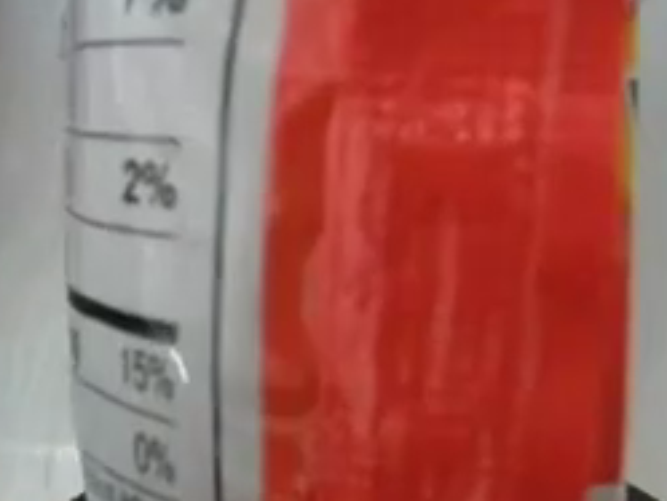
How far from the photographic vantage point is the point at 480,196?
48mm

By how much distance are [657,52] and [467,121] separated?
0.17 m

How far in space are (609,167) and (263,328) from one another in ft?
0.07

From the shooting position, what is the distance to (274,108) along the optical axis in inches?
1.87

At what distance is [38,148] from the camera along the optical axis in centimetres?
20.5

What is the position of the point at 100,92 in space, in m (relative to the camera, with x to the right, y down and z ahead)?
(-0.014, -0.009, 0.051)

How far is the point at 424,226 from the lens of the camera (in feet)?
0.16

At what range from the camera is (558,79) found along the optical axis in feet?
0.16

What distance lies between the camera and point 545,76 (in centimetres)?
4.8

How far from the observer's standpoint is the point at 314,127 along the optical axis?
4.7cm

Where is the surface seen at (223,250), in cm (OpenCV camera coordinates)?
(-0.6, 0.0, 4.8)

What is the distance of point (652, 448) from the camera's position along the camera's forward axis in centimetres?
18.0

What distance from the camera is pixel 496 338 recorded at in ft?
0.16

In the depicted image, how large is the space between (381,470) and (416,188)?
16 mm

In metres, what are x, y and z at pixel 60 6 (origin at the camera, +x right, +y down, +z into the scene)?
(-0.068, -0.060, 0.213)
